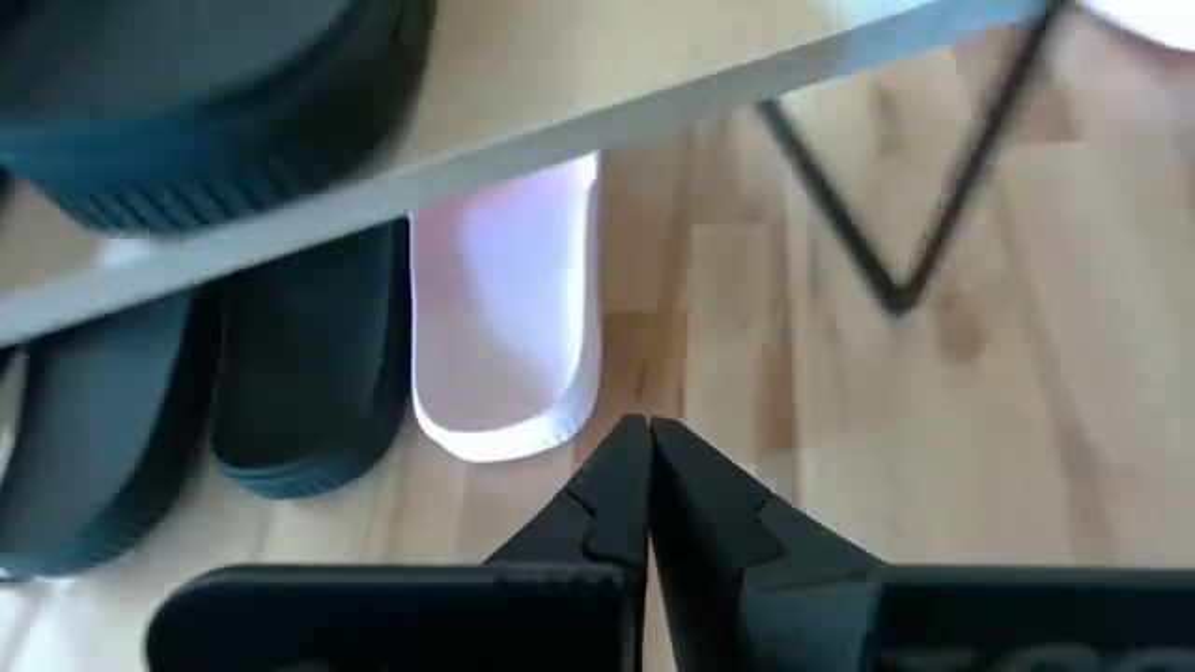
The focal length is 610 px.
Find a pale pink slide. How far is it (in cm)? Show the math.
Location: (505, 243)
Opposite edges: (415, 310), (600, 308)
Span in pixels = sqrt((600 - 415)^2 + (310 - 308)^2) = 185 px
Physical span ≈ 8.0 cm
Depth = focal length * physical span / span in pixels = 610 * 8.0 / 185 = 26.4 cm
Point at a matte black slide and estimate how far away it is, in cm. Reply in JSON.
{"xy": [193, 109], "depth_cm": 9.8}
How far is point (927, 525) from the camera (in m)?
0.214
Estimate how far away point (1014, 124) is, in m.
0.296
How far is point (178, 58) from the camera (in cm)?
10.6
